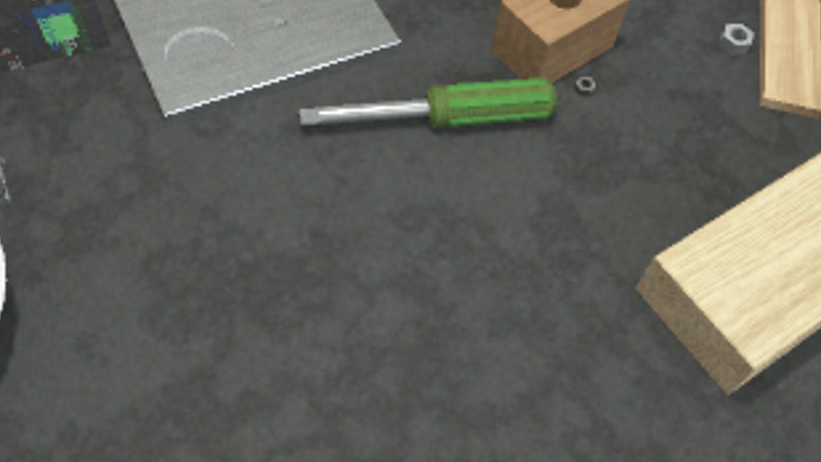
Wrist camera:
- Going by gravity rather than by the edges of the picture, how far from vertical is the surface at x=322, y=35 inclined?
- 90°
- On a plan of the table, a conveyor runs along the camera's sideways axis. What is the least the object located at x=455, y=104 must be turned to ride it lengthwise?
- 9°
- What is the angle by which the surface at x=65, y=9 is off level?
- 90°
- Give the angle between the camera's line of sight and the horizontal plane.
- 59°
